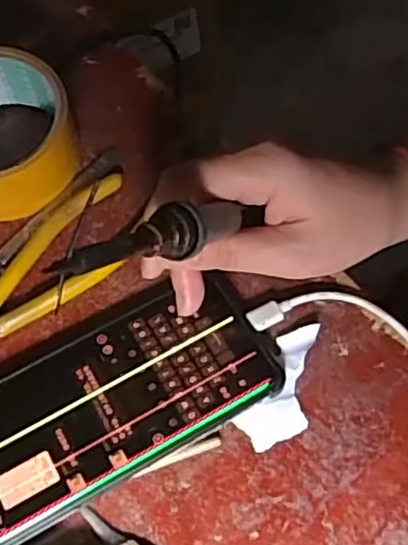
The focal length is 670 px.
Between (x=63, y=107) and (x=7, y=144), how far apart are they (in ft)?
0.19

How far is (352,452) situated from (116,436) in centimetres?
11.3

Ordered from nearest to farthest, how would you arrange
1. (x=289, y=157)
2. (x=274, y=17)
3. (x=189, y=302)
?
1. (x=289, y=157)
2. (x=189, y=302)
3. (x=274, y=17)

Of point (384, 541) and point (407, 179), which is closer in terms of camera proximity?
point (384, 541)

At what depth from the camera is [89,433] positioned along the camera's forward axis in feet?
1.04

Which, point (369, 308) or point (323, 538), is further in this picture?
point (369, 308)

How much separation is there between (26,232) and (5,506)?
0.502 ft

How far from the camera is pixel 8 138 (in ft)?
1.36

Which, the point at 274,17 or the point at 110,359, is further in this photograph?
the point at 274,17

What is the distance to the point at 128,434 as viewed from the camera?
315 millimetres

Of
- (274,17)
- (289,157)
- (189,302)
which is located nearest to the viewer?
(289,157)

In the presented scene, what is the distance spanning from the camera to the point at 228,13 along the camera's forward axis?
5.285 feet

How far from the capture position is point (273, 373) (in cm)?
32.7

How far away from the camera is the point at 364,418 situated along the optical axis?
328 mm

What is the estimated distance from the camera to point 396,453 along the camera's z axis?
1.047ft

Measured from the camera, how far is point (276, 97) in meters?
1.23

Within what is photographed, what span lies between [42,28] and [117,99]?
8.3cm

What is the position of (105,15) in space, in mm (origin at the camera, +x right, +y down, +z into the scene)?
(-66, -172, 458)

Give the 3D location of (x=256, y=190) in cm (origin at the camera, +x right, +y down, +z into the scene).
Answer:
(2.3, -3.6, 29.9)

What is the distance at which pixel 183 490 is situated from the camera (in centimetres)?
31.7

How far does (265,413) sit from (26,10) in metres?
0.32

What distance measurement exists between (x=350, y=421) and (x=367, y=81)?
1100mm

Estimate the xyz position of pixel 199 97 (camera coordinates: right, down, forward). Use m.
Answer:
(-0.007, -0.245, 0.948)
